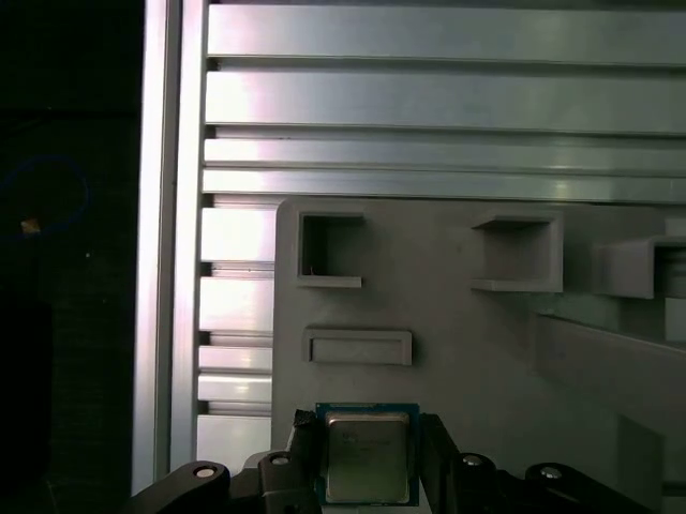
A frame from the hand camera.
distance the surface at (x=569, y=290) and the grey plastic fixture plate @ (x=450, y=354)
7.5 cm
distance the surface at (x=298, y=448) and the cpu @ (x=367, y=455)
3.1 cm
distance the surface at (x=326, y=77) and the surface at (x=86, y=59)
116.9 cm
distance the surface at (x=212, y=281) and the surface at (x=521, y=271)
17.2 cm
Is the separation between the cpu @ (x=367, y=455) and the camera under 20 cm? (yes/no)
Yes
